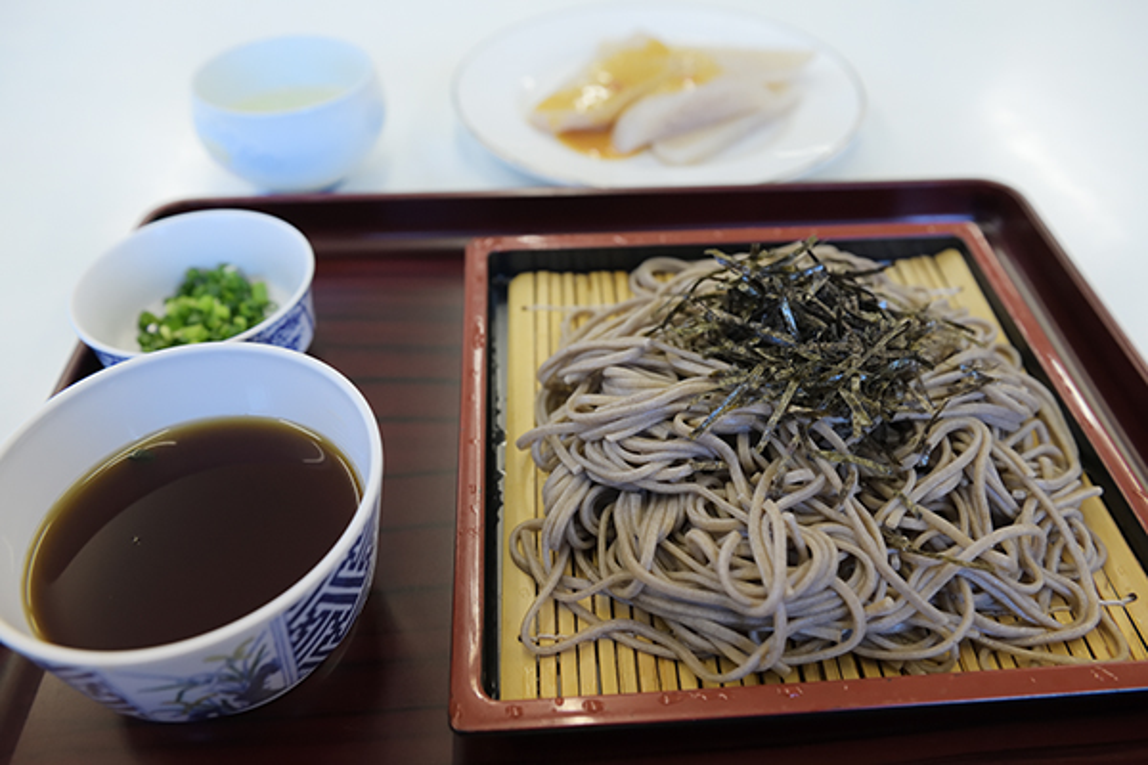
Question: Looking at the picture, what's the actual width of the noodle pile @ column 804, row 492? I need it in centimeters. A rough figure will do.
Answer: 16

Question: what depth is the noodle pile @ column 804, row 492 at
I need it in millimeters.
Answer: 267

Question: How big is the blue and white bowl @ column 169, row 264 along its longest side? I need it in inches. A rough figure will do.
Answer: 3

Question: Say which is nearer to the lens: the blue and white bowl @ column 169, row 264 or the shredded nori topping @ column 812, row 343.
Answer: shredded nori topping

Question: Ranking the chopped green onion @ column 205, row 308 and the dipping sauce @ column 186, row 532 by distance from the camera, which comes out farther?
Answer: chopped green onion

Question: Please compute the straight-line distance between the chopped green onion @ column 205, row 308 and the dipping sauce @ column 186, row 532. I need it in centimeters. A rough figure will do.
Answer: 10

